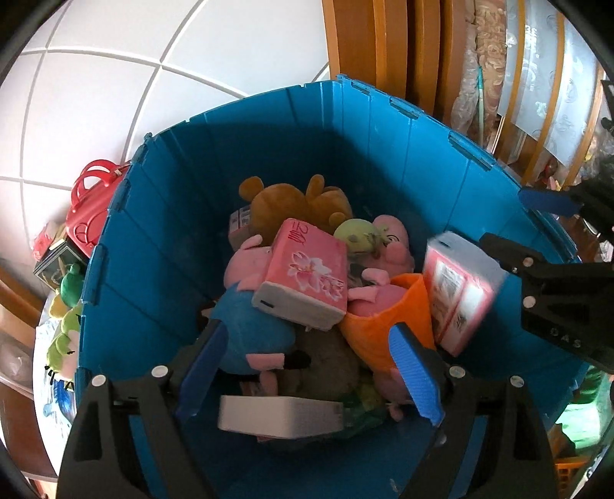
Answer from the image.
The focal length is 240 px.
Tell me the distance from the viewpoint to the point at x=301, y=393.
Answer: 24 centimeters
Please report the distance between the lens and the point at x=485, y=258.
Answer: 18 centimeters
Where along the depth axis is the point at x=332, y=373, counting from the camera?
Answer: 24 centimeters
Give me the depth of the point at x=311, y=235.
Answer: 28 centimeters
